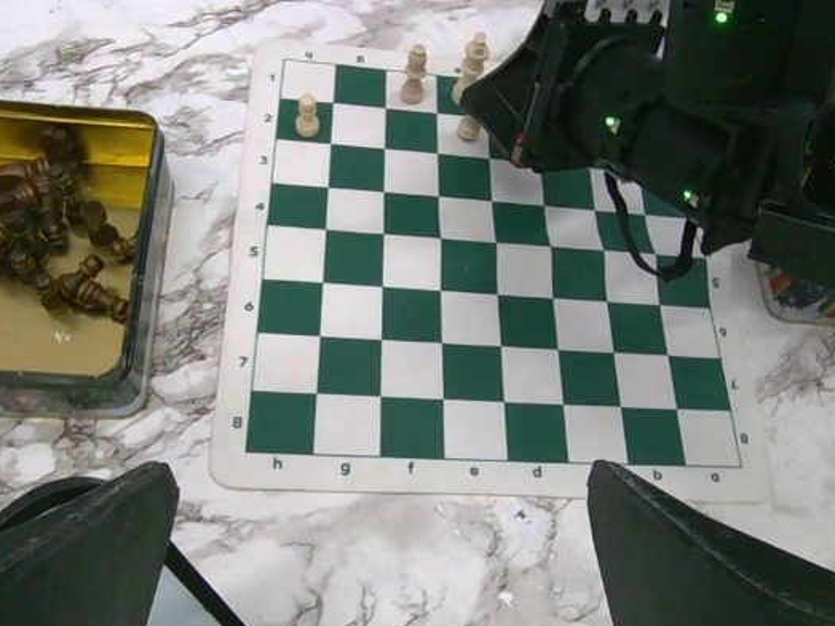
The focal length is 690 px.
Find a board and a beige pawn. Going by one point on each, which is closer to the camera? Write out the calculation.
Board: pixel (465, 356), depth ≈ 42.4 cm
Beige pawn: pixel (414, 90), depth ≈ 49.1 cm
Comparison: 42.4 < 49.1
Closer: board
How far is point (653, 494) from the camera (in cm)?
11.8
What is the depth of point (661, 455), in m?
0.42
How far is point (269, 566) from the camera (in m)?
0.36
